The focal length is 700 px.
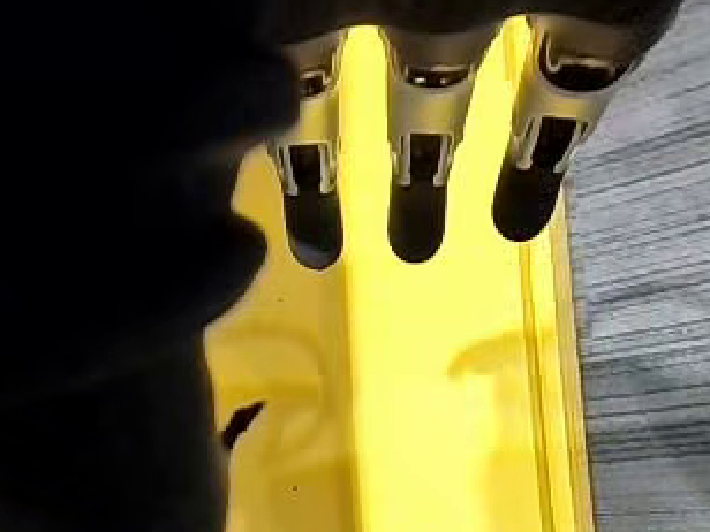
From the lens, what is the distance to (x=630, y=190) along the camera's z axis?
590mm

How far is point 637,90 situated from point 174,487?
0.604 meters

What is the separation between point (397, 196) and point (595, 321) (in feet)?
1.577

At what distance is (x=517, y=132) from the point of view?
13.7 cm

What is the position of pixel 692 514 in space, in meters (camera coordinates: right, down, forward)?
(0.272, 0.199, 0.532)

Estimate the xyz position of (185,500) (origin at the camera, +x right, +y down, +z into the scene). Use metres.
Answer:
(-0.017, 0.023, 0.067)

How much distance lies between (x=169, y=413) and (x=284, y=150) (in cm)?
8.3

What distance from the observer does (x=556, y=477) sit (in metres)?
0.432

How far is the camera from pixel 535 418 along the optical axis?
42.6cm

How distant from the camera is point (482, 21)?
8.2 centimetres

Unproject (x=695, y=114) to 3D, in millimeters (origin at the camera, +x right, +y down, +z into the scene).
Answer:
(269, -119, 568)

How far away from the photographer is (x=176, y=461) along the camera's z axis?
0.065m

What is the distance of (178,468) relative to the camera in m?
0.066

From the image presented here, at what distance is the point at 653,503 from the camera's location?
1.801ft

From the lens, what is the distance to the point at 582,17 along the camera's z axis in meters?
0.087
